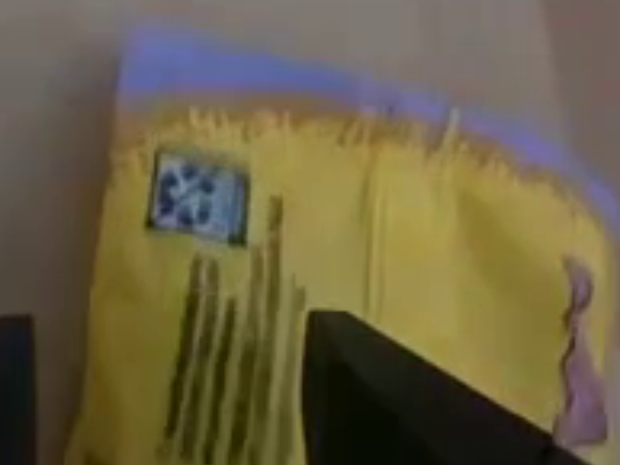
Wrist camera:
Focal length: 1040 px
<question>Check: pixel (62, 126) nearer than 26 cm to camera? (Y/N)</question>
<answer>Y</answer>
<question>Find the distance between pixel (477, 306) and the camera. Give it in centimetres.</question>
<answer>Roughly 13.5 cm</answer>
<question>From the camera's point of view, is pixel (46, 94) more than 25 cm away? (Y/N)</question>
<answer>N</answer>
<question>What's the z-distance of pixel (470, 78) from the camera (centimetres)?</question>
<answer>Roughly 14.4 cm</answer>
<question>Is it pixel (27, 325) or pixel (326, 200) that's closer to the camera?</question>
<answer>Pixel (27, 325)</answer>
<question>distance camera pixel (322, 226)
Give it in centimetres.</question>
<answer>Roughly 12.2 cm</answer>
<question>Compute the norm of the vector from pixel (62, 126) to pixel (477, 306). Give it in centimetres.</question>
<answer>Roughly 5.5 cm</answer>
